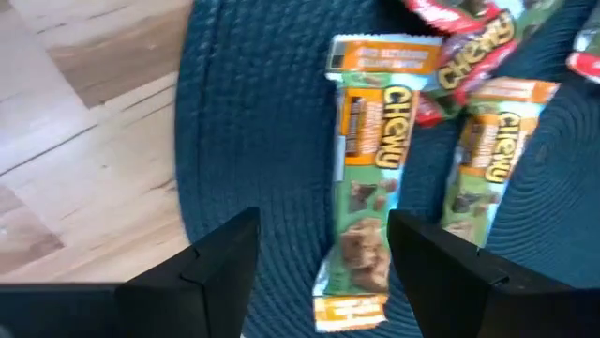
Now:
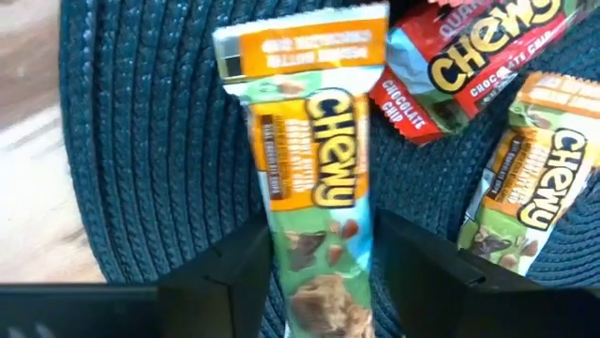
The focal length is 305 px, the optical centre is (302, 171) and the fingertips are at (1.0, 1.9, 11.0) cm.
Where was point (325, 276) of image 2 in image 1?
[370, 219]
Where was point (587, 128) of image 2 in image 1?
[519, 109]
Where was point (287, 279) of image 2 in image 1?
[342, 218]
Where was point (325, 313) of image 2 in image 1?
[362, 250]
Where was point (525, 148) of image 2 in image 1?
[481, 128]
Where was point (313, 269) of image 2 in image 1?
[362, 213]
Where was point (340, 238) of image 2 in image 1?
[385, 191]
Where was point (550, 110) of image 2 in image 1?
[494, 100]
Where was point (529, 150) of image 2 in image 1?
[484, 129]
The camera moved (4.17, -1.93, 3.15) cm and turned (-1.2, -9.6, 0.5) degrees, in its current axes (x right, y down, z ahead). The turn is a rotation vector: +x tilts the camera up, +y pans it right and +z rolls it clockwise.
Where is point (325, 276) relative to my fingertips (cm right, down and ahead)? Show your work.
In image 1: (370, 219)
Lens distortion: small
With the camera's turn undone = (370, 219) rotated by (1.2, 9.6, -0.5) degrees = (426, 214)
Parallax in x = 426 - 325 = 101 px
Pixels from centre = 426 - 302 = 124 px
Depth = (focal length * move right - pixels from centre * move ahead) / parallax = (305 * 4.17 - 124 * 3.15) / 101 = (1271.85 - 390.6) / 101 = 881.25 / 101 = 8.7 cm
Right of the camera = (x - centre x) * depth / focal length = (325 - 302) * 8.7 / 305 = 0.7 cm
Down from the camera = (y - centre y) * depth / focal length = (276 - 171) * 8.7 / 305 = 3.0 cm
Offset = (right, down, depth) - fingertips = (0.7, 3.0, 8.7) - (1.0, 1.9, 11.0) = (-0.3, 1.1, -2.3) cm
Would closing now pinch that exact spot? yes
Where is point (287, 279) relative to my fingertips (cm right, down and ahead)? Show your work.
In image 1: (342, 218)
Lens distortion: small
With the camera's turn undone = (342, 218) rotated by (1.2, 9.6, -0.5) degrees = (396, 213)
Parallax in x = 396 - 287 = 109 px
Pixels from centre = 396 - 302 = 94 px
Depth = (focal length * move right - pixels from centre * move ahead) / parallax = (305 * 4.17 - 94 * 3.15) / 109 = (1271.85 - 296.1) / 109 = 975.75 / 109 = 9.0 cm
Right of the camera = (x - centre x) * depth / focal length = (287 - 302) * 9.0 / 305 = -0.4 cm
Down from the camera = (y - centre y) * depth / focal length = (279 - 171) * 9.0 / 305 = 3.2 cm
Offset = (right, down, depth) - fingertips = (-0.4, 3.2, 9.0) - (1.0, 1.9, 11.0) = (-1.4, 1.3, -2.0) cm
Would closing now pinch that exact spot? yes
